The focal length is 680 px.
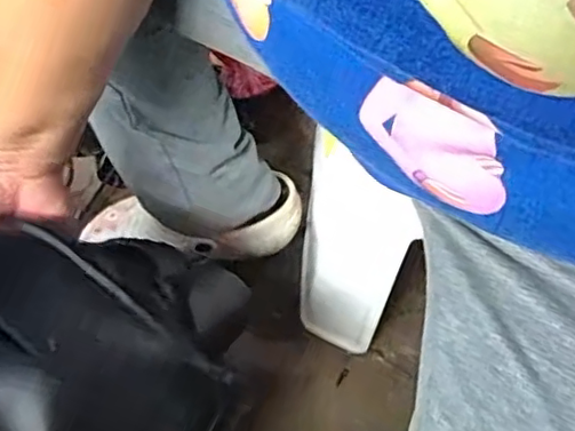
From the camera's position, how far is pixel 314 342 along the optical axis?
2.173 ft

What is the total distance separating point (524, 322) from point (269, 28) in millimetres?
139

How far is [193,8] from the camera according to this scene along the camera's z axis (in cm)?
41.5

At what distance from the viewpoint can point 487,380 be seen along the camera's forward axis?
0.784 feet

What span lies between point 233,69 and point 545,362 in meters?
0.538

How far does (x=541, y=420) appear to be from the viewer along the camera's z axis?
0.696ft

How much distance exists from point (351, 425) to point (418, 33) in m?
0.510

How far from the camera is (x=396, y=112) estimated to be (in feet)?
0.698

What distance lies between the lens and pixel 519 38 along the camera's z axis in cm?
13.5

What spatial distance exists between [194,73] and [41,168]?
165mm

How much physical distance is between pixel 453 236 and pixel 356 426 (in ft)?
1.213

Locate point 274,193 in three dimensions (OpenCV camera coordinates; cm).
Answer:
(-1.2, -2.2, 64.3)

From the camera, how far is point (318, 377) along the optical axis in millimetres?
645

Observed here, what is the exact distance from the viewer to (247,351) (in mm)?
650

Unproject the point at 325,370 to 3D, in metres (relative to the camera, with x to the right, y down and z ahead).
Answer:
(0.036, 0.146, 0.649)

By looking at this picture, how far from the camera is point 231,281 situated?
0.550 meters

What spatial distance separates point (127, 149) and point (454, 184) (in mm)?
411

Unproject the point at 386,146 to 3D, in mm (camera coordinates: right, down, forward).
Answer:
(33, -23, 225)
